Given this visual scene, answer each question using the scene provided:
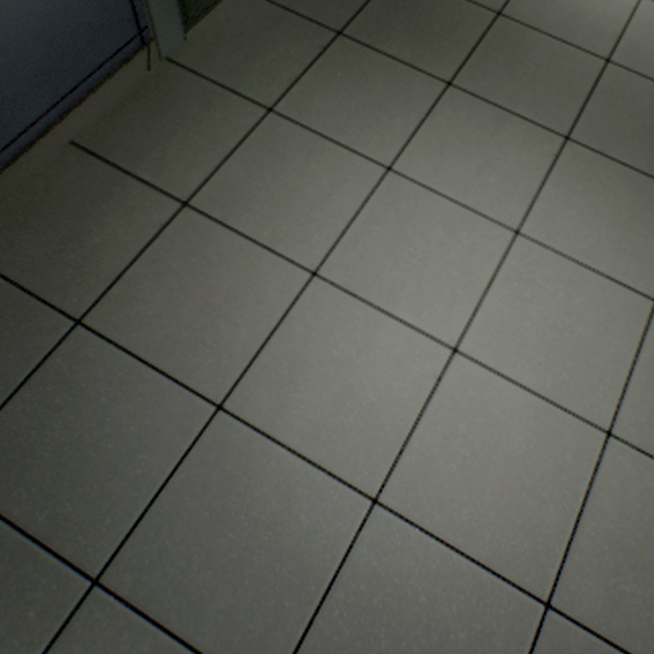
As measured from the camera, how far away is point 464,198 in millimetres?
2205

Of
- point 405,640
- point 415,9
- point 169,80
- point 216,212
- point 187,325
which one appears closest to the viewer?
point 405,640

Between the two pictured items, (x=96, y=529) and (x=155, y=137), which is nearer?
(x=96, y=529)

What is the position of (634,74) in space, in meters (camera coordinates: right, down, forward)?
(1.27, -1.04, 2.48)

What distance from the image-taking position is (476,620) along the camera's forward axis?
169 cm

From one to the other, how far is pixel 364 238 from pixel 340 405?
22.3 inches

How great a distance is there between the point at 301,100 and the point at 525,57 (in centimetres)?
95

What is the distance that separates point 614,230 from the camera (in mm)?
2165

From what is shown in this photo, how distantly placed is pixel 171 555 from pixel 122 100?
1.55m

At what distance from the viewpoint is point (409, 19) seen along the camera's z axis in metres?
2.57

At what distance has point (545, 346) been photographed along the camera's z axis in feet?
6.51

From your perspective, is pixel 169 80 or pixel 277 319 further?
pixel 169 80

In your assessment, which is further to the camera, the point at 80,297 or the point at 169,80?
the point at 169,80

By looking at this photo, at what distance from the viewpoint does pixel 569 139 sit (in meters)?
2.33

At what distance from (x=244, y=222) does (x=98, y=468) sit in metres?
0.85

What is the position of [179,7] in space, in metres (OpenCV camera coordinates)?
(-0.54, -1.19, 2.34)

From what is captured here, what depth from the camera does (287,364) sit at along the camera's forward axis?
76.6 inches

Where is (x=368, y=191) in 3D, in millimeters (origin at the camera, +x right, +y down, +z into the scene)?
(147, -474, 2204)

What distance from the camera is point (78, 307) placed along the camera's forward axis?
2.01 metres

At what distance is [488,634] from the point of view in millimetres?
1674

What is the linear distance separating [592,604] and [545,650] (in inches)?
6.7

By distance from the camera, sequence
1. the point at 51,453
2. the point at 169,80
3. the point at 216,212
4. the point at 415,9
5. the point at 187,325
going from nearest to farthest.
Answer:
the point at 51,453 < the point at 187,325 < the point at 216,212 < the point at 169,80 < the point at 415,9

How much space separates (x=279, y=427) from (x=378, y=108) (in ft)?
4.08
